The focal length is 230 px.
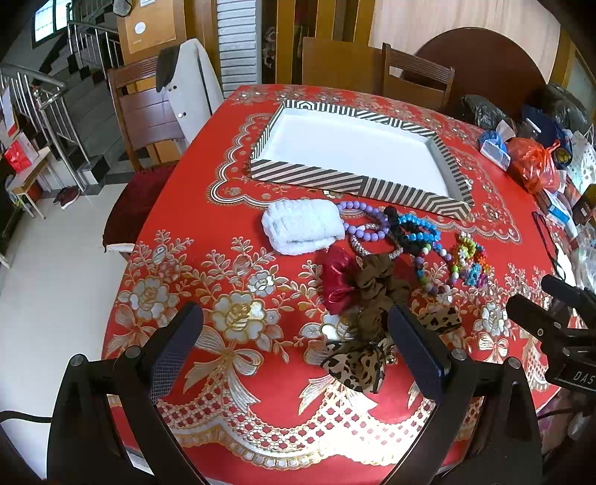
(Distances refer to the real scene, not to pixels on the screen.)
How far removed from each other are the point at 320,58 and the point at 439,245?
97.8 centimetres

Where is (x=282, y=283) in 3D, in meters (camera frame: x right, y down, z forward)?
(-0.013, 0.038, 0.223)

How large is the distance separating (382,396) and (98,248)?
1623 millimetres

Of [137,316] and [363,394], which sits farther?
[137,316]

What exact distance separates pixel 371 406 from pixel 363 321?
83 millimetres

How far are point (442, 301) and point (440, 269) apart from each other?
4.3cm

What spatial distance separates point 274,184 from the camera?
30.2cm

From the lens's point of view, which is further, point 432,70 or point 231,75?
point 231,75

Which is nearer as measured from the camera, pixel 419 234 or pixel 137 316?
pixel 137 316

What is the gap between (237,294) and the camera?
0.214m

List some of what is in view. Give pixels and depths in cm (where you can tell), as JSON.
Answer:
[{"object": "blue bead bracelet", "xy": [421, 230]}, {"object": "striped tray", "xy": [320, 179], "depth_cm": 28.2}, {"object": "purple bead bracelet", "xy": [363, 224]}, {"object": "white scrunchie", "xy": [302, 226], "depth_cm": 21.8}, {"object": "brown scrunchie", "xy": [376, 284], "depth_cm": 18.6}, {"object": "multicolour flower bracelet", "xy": [471, 261]}]

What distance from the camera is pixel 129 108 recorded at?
0.621m

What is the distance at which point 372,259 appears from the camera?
7.58 inches

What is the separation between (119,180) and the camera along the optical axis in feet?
4.626

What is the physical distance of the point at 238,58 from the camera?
2.637 ft

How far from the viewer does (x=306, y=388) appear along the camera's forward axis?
169mm

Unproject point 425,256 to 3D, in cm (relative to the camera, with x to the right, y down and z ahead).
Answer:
(16.0, 1.5, 24.9)

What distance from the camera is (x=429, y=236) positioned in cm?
24.6
